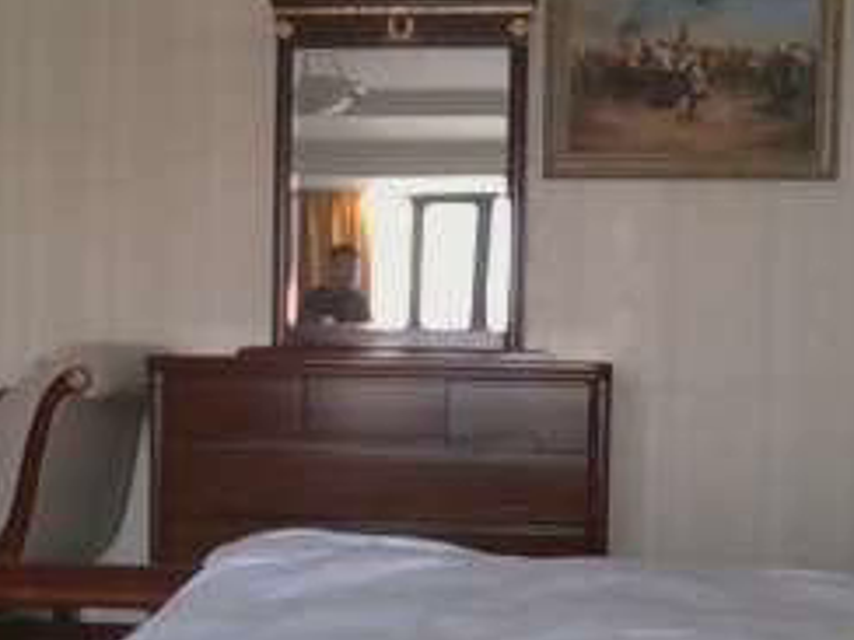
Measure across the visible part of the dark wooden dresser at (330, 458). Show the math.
Real size ~ 109.1 cm
Opposite edges: (152, 458), (607, 458)
Size in the image = 607 - 152 = 455 px
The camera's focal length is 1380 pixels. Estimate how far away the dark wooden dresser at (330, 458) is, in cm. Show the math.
Depth = focal length * real size / size in the image = 1380 * 109.1 / 455 = 330.9 cm
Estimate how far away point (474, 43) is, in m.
3.605
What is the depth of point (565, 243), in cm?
364.4
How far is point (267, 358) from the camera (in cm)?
329.3
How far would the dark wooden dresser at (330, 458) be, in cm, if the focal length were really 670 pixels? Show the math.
Depth = focal length * real size / size in the image = 670 * 109.1 / 455 = 160.7 cm
